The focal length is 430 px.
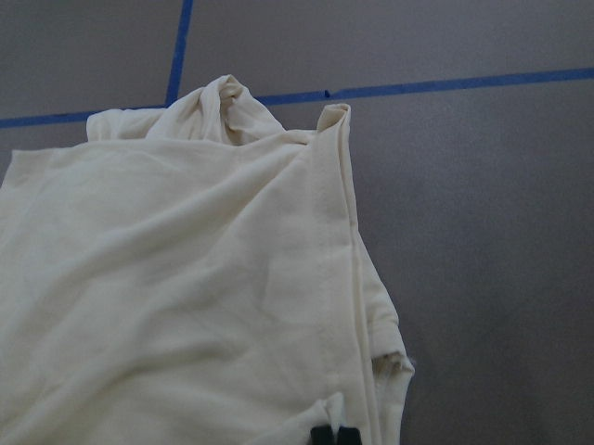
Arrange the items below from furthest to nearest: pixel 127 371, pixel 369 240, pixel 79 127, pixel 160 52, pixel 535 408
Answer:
pixel 160 52
pixel 79 127
pixel 369 240
pixel 127 371
pixel 535 408

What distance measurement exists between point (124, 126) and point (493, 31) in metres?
0.30

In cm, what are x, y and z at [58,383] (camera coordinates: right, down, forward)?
(-13.5, 9.2, 24.2)

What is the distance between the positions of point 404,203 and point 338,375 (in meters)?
0.12

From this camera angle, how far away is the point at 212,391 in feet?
0.75

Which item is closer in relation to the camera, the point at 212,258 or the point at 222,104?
the point at 212,258

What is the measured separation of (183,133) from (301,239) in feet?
0.42

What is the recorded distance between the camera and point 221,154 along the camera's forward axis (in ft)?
0.98

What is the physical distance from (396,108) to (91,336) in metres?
0.26

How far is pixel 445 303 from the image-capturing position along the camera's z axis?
24.8cm

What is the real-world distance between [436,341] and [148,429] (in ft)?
0.53

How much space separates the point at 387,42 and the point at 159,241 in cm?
24.1

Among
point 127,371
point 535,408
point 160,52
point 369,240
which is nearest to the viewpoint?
point 535,408

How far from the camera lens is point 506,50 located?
332 mm

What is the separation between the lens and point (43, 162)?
320 mm

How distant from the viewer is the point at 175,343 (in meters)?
0.24

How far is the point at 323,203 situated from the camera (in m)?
0.26

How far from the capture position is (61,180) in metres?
0.30

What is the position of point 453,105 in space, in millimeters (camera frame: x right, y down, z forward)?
(113, -85, 314)

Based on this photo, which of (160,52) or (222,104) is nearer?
(222,104)

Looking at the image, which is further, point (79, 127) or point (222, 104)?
point (79, 127)

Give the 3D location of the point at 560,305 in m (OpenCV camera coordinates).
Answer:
(0.146, 0.047, 0.240)

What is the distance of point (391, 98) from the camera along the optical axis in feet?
1.06
